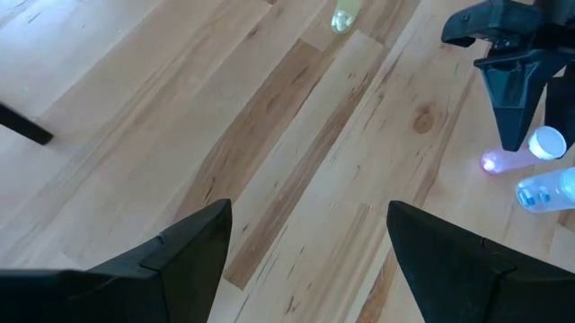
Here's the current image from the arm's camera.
### After a horizontal flip of the picture, which one should I tell a viewer is the rightmost, the pink bottle near <503, 161> or the yellow-green bottle near <341, 19>?
The yellow-green bottle

### Someone behind the camera is looking at the yellow-green bottle near <341, 19>. Which way should they turn their head to see the pink bottle near <503, 161>, right or left?
Right

